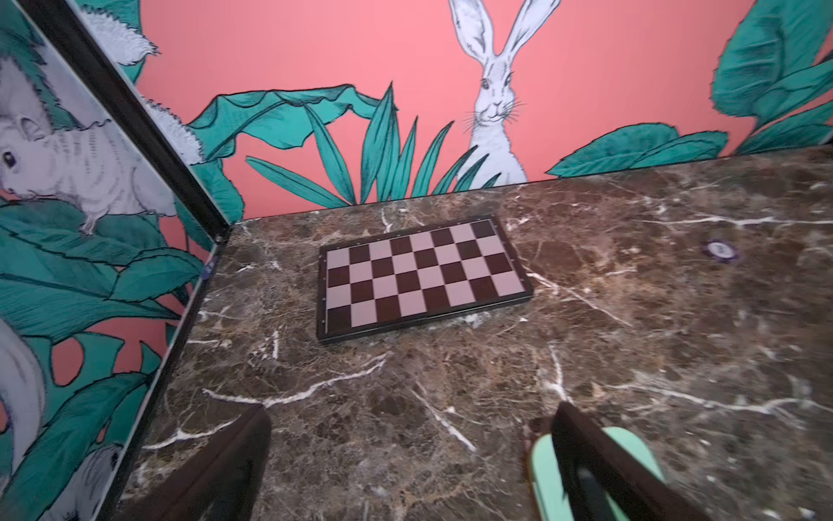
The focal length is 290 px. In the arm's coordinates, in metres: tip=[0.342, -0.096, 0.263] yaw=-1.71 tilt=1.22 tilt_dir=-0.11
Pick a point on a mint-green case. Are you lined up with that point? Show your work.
Mint-green case: pixel (551, 498)
Where the gripper would land if it went straight down: (430, 499)
Gap right in the picture ≈ 0.106 m
Gap up in the picture ≈ -0.002 m
Picture right, in the arm's axes = (cos(yaw), sin(yaw)) = (cos(-1.71), sin(-1.71)) = (-0.139, -0.990)
Picture up, in the arm's axes = (-sin(yaw), cos(yaw)) = (0.990, -0.139)
Move = gap right × picture right + gap up × picture up = 0.106 × (-0.139, -0.990) + (-0.002) × (0.990, -0.139) = (-0.017, -0.105) m
Target = tip + move = (0.342, -0.096) + (-0.017, -0.105) = (0.325, -0.201) m
Distance to move = √((-0.017)² + (-0.105)²) = 0.106 m
Lined up (within 0.02 m)? 0.106 ≥ 0.02, so no
